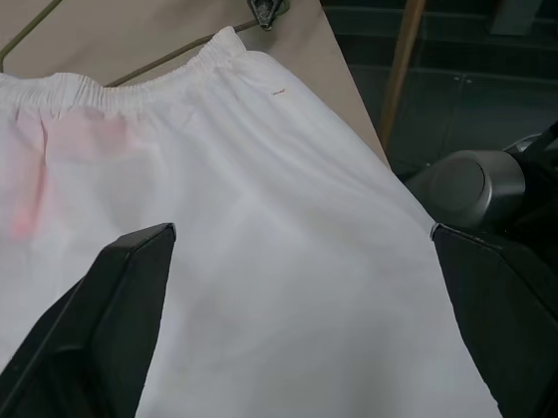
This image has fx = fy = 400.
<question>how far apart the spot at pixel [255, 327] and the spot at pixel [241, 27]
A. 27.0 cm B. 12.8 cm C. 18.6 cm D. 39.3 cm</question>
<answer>A.</answer>
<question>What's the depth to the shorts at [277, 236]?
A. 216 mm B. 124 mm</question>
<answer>A.</answer>
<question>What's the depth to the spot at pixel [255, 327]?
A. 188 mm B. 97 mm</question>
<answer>A.</answer>
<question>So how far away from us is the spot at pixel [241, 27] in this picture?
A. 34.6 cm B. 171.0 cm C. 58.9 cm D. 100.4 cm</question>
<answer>A.</answer>
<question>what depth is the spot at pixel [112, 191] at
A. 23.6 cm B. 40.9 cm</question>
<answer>A.</answer>
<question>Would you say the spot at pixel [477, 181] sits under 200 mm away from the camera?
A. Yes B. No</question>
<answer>B.</answer>
